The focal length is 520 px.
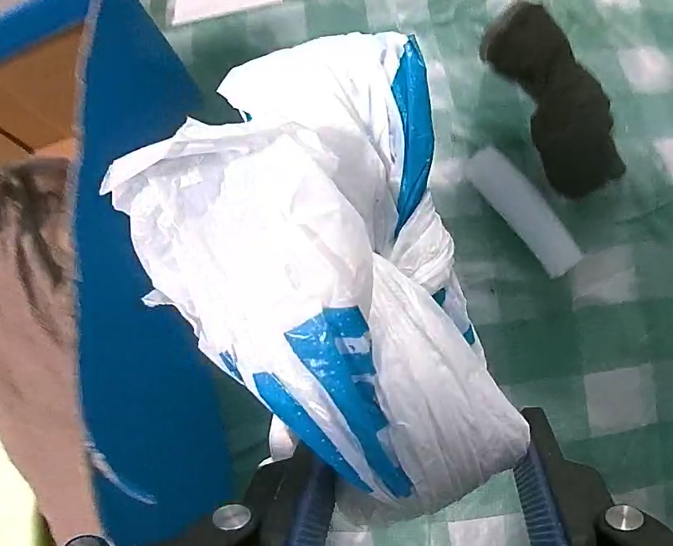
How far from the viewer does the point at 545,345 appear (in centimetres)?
21.7

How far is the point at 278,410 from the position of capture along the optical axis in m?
0.090

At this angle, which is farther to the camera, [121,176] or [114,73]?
[114,73]

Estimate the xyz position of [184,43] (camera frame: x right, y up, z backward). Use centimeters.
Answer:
(-9.6, 13.7, -28.0)

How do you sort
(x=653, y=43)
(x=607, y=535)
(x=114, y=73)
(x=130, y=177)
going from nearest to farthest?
(x=607, y=535) → (x=130, y=177) → (x=114, y=73) → (x=653, y=43)

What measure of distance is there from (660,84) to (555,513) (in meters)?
0.259

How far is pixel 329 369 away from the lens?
8.4cm

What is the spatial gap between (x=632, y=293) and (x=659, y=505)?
106 millimetres

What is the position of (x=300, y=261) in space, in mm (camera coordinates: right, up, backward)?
(-6, 2, -82)

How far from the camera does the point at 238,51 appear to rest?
0.903 feet

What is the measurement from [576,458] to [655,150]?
0.164 metres

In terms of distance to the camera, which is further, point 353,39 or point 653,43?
point 653,43

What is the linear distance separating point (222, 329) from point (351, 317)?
0.025 metres

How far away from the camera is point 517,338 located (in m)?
0.220

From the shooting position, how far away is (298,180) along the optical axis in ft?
0.272

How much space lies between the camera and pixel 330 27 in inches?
10.64

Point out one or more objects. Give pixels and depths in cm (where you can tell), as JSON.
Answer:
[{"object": "white foam cylinder", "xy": [524, 221], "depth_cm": 22.0}, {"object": "blue cardboard box", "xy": [126, 258]}, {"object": "grey-striped cloth", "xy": [7, 258], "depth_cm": 20.6}]

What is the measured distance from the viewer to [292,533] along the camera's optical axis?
7.8cm
